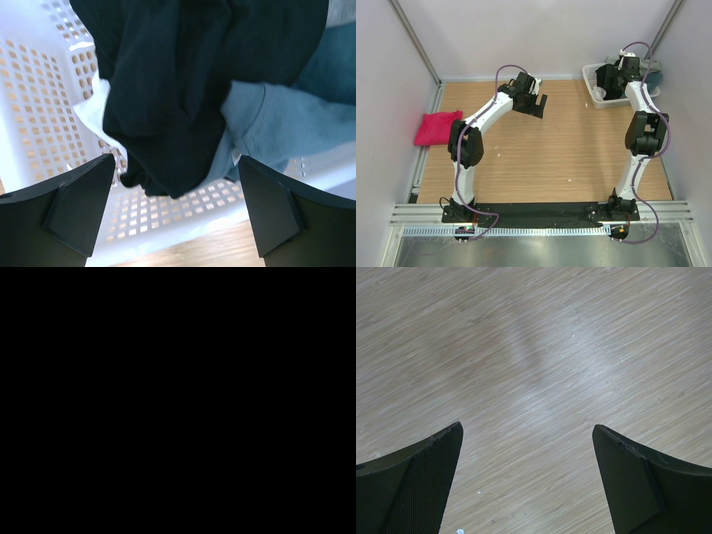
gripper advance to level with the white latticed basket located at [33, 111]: 6.1 cm
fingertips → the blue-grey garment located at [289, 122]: 9.5 cm
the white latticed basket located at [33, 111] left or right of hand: Left
